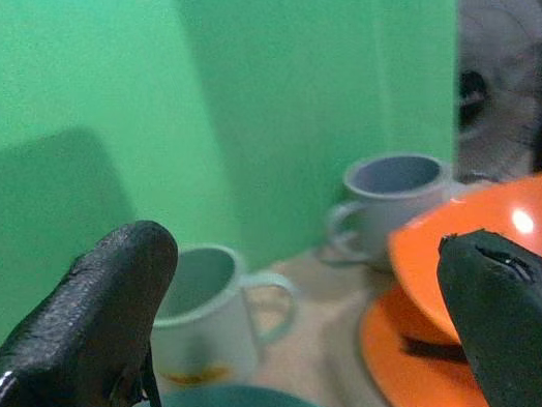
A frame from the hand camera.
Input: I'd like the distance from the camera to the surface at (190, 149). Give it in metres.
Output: about 0.33 metres
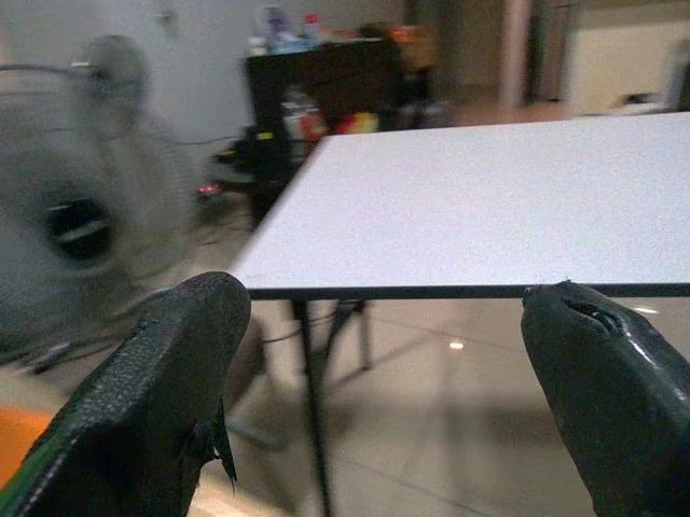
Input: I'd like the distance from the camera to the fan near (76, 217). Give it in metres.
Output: about 0.60 metres
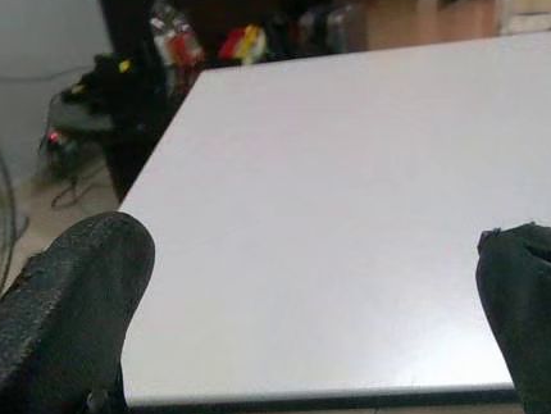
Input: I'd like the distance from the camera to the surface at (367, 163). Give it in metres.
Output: about 0.49 metres
